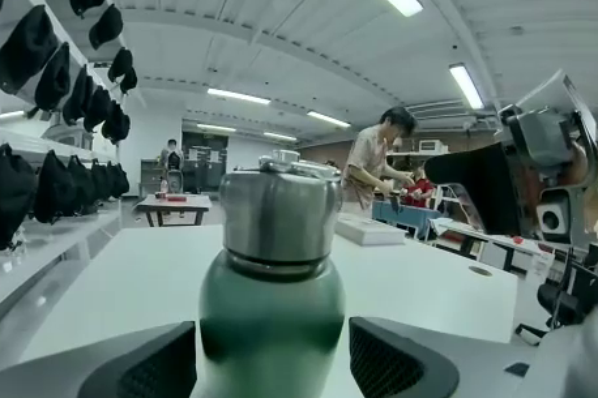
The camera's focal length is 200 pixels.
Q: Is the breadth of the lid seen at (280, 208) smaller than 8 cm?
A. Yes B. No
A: A
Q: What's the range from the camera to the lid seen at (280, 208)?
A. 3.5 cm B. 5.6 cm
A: B
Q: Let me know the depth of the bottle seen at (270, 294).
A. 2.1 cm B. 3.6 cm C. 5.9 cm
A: C
